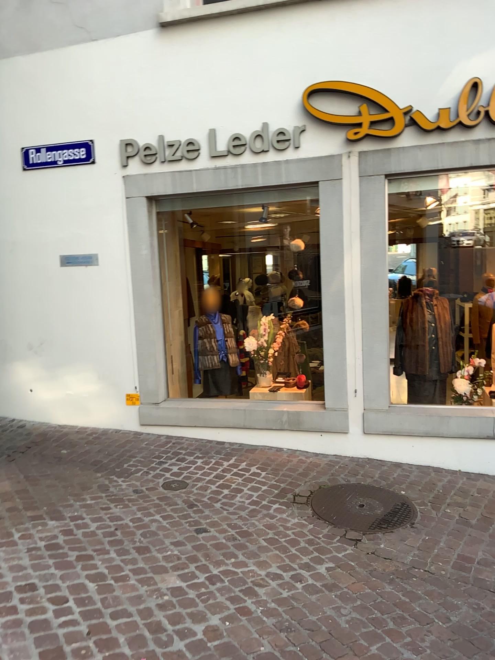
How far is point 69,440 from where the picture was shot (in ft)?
16.0

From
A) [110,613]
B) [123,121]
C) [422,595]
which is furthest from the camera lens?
[123,121]

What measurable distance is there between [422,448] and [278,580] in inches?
84.1

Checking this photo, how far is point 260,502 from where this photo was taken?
147 inches

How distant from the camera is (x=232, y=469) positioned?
4340mm

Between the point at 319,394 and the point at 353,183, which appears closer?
the point at 353,183

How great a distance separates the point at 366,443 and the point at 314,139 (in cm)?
254

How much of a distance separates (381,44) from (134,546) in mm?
3964

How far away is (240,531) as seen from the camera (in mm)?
3289

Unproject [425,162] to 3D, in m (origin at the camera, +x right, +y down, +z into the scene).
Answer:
(1.37, -1.28, 4.25)

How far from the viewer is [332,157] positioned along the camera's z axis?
14.5ft

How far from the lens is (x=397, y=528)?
3.43m

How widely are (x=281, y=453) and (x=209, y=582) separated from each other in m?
2.08

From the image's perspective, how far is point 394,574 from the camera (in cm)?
289

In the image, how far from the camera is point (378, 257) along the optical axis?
446 centimetres

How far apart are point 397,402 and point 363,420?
1.35 ft

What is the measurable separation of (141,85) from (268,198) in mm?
1498

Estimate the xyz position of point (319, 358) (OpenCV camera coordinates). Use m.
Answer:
(0.64, 0.27, 4.91)

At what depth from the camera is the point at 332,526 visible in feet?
11.3

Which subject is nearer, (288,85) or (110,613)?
(110,613)

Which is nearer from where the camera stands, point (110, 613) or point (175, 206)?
point (110, 613)

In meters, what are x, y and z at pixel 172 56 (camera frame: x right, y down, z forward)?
(-0.65, -2.31, 4.68)

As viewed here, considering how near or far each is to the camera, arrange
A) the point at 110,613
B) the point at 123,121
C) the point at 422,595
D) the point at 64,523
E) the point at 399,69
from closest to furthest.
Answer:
the point at 110,613, the point at 422,595, the point at 64,523, the point at 399,69, the point at 123,121
